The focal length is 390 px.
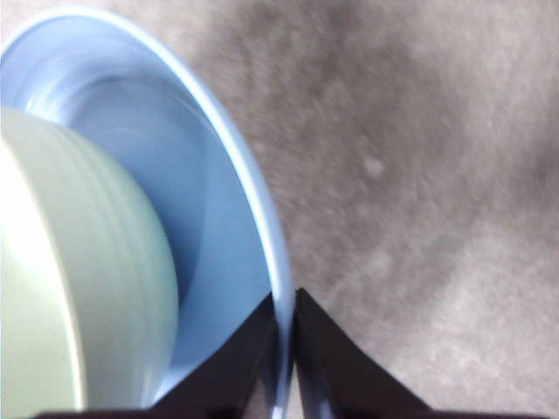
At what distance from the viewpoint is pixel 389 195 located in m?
0.166

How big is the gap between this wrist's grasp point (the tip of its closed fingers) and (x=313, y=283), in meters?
0.063

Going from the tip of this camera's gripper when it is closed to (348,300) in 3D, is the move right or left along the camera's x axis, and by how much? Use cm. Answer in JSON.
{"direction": "right", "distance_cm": 2.7}

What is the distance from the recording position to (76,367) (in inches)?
3.37

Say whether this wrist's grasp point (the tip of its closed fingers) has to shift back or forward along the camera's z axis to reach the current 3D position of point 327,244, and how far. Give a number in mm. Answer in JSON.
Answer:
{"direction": "forward", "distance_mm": 58}

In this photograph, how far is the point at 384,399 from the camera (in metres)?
0.068

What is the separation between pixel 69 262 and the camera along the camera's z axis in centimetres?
8.9

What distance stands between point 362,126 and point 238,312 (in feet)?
0.314

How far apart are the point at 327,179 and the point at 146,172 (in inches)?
3.08

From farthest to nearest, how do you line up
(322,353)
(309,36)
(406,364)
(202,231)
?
1. (309,36)
2. (406,364)
3. (202,231)
4. (322,353)

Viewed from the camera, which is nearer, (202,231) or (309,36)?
(202,231)

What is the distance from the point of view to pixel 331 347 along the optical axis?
0.086 meters

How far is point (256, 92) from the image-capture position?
0.206m

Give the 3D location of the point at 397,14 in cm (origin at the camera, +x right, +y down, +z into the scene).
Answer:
(4.7, -8.1, 16.6)

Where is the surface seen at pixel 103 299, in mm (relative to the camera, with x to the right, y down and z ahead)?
(-44, 22, 94)

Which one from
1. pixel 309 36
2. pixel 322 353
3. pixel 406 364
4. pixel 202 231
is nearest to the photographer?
pixel 322 353

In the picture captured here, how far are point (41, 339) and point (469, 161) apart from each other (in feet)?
0.608

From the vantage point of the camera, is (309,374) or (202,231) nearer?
(309,374)

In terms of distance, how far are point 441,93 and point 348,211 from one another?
0.060m

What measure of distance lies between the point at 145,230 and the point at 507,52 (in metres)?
0.141

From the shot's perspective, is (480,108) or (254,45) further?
(254,45)

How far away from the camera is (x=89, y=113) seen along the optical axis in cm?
16.0

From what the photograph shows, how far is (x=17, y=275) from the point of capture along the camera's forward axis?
16.2 cm

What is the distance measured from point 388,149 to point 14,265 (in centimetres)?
16.2

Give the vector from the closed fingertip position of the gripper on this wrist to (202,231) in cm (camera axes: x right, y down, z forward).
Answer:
(-3.1, -2.1, 1.6)

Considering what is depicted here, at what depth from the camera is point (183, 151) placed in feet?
0.456

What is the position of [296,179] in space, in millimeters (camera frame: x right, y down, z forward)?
(5, -14, 190)
